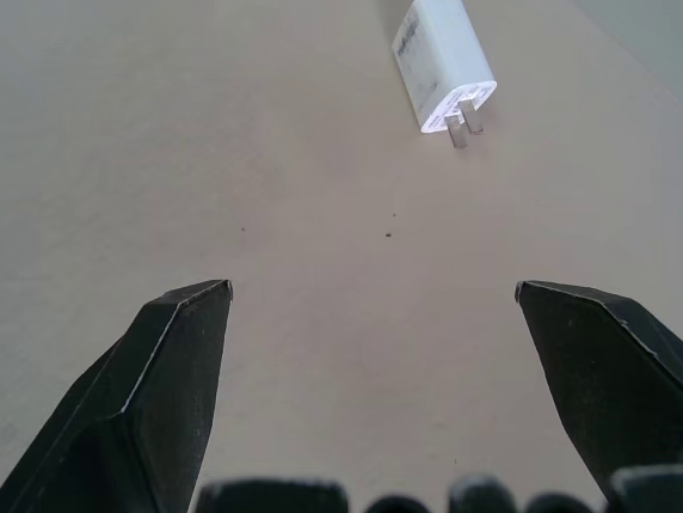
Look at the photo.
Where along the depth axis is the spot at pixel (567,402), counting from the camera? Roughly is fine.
0.09 meters
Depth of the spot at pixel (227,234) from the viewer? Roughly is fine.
0.18 meters
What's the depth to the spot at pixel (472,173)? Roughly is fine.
0.22 meters
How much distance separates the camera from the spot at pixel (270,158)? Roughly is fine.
0.19 meters
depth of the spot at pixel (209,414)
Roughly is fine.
0.09 meters
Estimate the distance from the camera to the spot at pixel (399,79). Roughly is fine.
0.22 meters
